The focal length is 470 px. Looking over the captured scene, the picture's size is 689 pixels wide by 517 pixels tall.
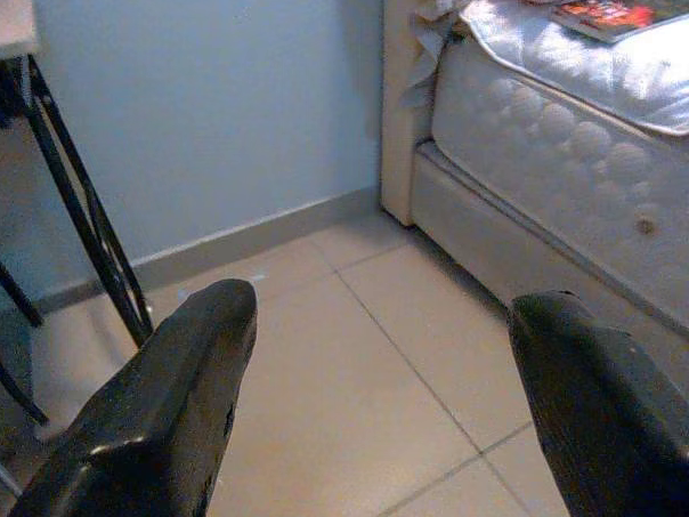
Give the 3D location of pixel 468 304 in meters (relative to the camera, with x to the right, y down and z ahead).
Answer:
(0.278, 0.103, 1.039)

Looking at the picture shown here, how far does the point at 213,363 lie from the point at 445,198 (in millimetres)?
1013

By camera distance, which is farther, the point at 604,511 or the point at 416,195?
the point at 416,195

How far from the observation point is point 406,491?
77.3cm

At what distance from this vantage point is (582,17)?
2.298 ft

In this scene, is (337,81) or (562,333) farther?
(337,81)

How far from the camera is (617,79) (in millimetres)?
639

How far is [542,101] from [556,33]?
0.10 metres

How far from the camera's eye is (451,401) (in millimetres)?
879

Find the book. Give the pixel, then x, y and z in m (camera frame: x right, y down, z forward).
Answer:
[629, 10], at (0.431, -0.375, 0.697)

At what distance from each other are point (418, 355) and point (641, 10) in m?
0.70

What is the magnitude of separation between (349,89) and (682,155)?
691mm

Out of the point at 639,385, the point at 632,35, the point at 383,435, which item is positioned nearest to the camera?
the point at 639,385

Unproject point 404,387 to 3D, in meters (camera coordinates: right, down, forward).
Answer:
(0.118, 0.253, 0.905)

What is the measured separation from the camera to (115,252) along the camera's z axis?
3.200 ft

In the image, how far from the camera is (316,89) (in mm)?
1028

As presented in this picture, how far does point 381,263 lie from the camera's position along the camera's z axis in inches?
45.91

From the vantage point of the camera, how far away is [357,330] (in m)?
1.01
